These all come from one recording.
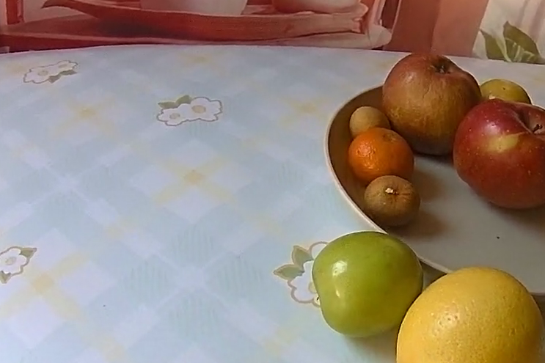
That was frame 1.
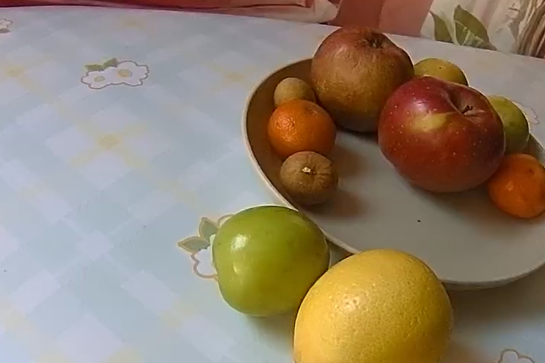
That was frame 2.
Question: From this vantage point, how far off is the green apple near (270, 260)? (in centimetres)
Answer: 21.0

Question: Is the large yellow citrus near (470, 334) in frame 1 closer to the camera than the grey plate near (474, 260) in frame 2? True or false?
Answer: True

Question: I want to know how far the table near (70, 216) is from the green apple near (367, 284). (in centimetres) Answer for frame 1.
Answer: 16.9

